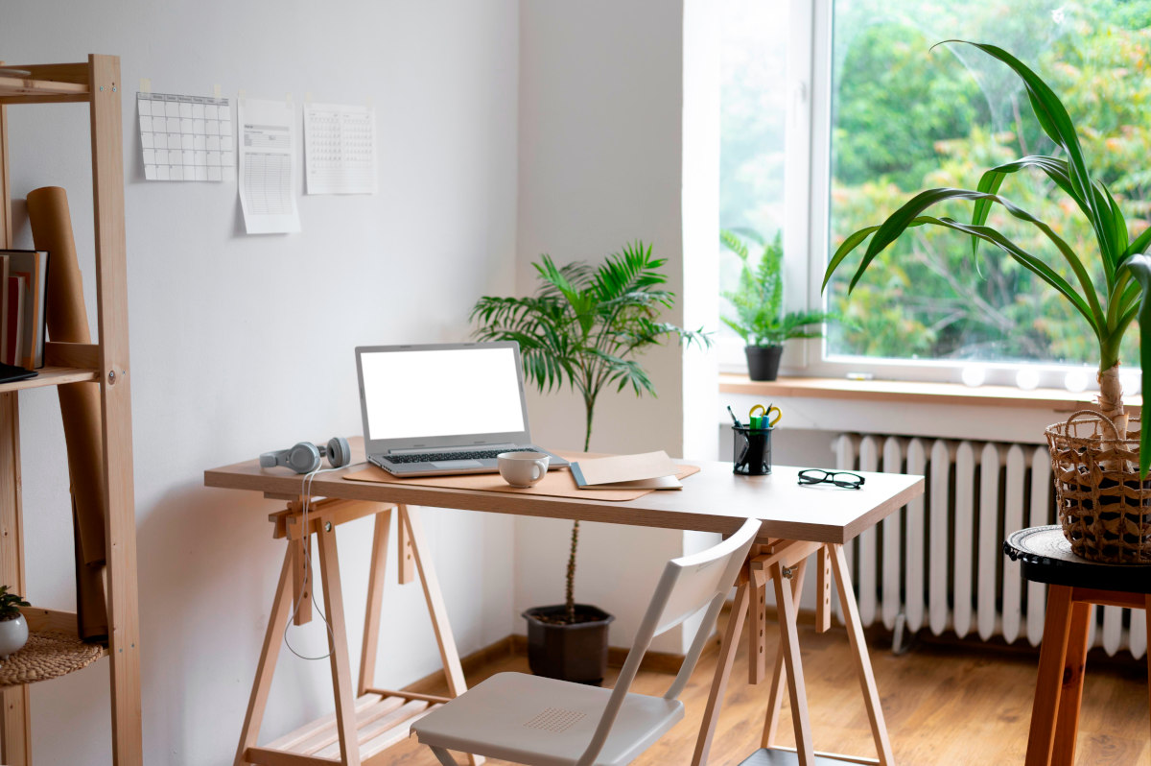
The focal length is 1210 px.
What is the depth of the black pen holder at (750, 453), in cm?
262.3
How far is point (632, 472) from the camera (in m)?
2.523
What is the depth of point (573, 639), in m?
3.467
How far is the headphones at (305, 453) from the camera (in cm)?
259.6
